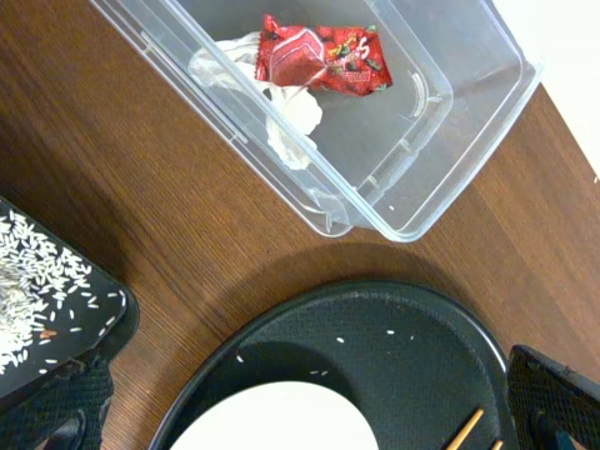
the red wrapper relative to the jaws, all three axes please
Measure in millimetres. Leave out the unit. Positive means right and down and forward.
[9, -52, 261]

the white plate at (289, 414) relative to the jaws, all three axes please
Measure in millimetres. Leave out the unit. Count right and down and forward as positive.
[-18, 205, 153]

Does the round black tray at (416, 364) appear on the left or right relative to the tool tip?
right

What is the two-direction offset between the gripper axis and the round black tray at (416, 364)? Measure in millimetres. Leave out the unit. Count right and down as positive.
[97, 208]

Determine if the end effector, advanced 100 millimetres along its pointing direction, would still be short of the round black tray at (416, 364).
yes

